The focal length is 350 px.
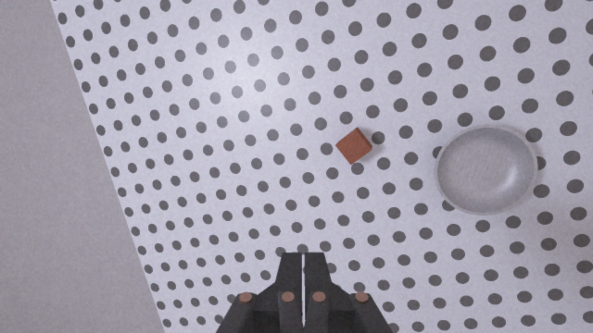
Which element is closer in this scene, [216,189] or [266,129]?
[266,129]

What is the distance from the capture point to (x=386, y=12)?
34.1 cm

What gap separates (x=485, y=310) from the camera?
383mm

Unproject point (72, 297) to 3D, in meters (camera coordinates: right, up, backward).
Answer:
(-1.132, -0.664, -1.751)

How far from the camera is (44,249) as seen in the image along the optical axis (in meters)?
1.724

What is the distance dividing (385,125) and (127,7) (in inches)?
12.92

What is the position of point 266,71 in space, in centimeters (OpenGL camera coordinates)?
(-3.3, 10.5, -38.3)

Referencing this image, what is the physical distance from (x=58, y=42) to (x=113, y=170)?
4.377 feet

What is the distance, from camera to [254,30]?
0.376 m

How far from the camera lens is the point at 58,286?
1758mm

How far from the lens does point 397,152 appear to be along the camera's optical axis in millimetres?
368

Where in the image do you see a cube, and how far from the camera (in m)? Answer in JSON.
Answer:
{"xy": [354, 145], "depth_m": 0.351}

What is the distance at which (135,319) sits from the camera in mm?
1681

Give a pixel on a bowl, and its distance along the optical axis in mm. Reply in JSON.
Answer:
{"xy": [485, 169], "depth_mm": 347}

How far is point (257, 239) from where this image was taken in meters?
0.432

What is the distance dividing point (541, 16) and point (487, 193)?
6.68 inches

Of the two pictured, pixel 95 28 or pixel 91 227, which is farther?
pixel 91 227

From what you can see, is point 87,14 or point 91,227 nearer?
point 87,14

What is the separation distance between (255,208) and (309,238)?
75 millimetres
